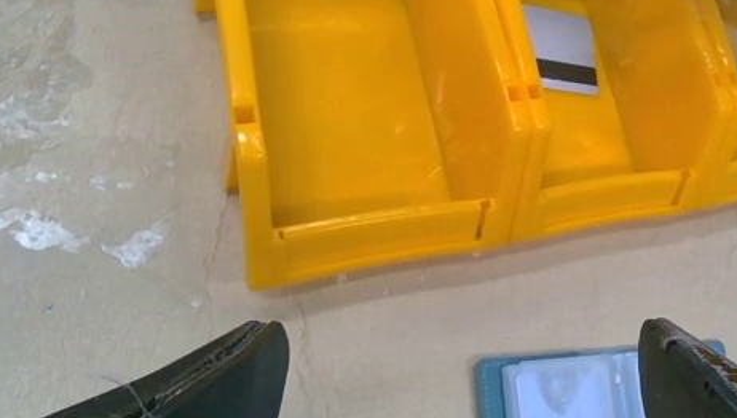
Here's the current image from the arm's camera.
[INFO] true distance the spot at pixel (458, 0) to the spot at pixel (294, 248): 13 cm
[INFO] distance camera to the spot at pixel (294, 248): 29 cm
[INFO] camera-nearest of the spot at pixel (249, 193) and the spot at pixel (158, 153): the spot at pixel (249, 193)
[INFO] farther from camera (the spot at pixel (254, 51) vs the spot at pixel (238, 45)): the spot at pixel (254, 51)
